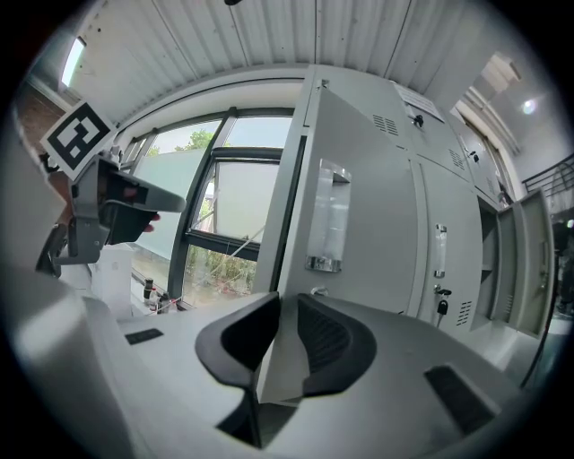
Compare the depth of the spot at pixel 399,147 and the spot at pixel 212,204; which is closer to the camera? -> spot at pixel 399,147
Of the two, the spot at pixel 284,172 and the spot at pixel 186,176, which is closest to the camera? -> spot at pixel 284,172
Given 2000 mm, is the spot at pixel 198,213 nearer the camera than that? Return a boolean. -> true
